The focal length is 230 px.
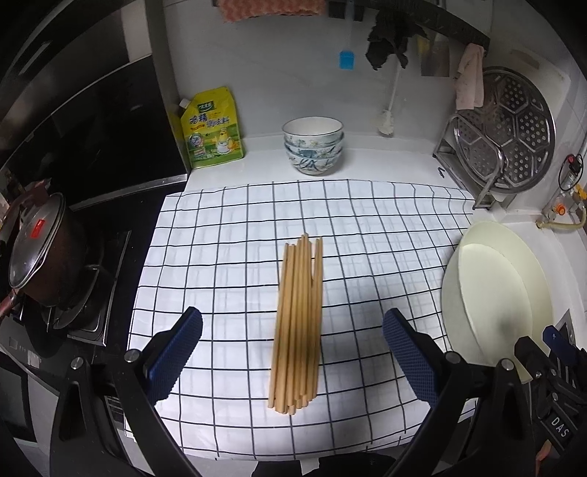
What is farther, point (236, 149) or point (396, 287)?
point (236, 149)

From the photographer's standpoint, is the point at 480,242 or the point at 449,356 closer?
the point at 449,356

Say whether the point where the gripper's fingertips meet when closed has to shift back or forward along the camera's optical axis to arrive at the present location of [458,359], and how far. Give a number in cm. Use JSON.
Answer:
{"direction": "back", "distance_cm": 7.2}

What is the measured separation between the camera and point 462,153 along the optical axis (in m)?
0.419

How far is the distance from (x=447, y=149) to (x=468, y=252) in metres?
0.379

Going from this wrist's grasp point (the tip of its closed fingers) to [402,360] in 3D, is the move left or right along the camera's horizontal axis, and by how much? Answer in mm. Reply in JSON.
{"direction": "right", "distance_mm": 49}

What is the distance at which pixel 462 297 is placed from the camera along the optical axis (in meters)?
0.215

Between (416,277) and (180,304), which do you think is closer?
(180,304)

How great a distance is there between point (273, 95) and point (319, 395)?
21.22 inches

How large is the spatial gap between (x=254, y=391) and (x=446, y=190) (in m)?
0.514

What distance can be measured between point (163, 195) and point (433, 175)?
65.6 centimetres

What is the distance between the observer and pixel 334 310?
29.3 cm

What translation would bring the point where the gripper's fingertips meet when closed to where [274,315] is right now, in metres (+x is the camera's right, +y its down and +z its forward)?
(-0.024, 0.057, 0.158)

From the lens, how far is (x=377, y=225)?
1.233 feet

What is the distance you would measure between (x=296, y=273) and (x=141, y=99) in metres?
0.425

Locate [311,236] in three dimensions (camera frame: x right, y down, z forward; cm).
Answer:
(3.0, -1.5, 36.0)

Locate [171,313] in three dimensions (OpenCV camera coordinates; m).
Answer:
(-0.175, 0.098, 0.280)

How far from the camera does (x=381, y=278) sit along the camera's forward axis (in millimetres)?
319

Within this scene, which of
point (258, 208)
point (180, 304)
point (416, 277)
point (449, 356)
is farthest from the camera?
point (258, 208)

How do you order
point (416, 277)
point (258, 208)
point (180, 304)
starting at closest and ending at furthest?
1. point (180, 304)
2. point (416, 277)
3. point (258, 208)

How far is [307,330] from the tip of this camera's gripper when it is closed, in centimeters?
16.1

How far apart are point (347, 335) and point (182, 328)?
23.7 centimetres

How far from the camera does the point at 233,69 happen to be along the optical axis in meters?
0.340

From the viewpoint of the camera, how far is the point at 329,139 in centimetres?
36.2

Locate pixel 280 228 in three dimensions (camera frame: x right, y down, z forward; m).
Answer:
(-0.020, -0.029, 0.369)

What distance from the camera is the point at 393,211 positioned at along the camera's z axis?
0.394m

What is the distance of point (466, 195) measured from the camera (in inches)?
15.49
